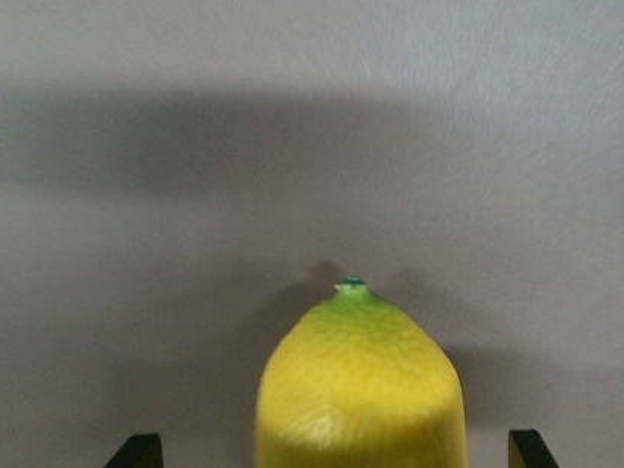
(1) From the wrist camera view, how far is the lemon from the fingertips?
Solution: 3.2 centimeters
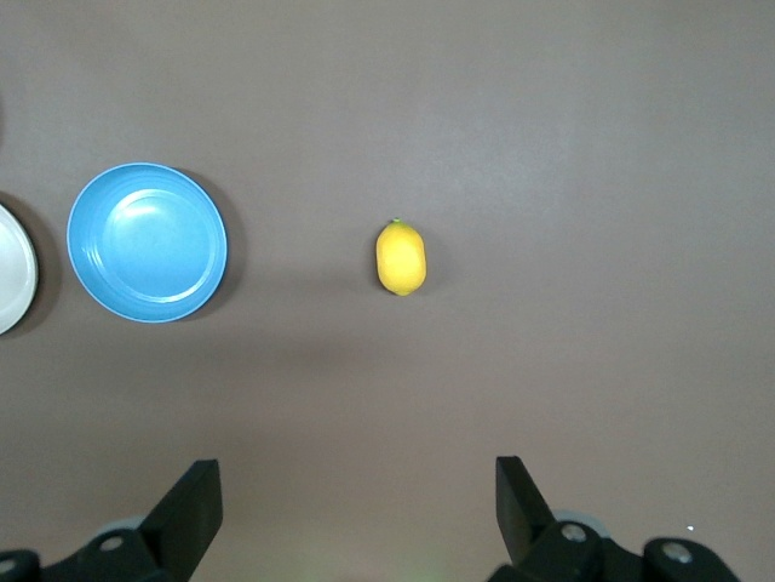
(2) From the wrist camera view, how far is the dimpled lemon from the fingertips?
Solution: 39.2 centimeters
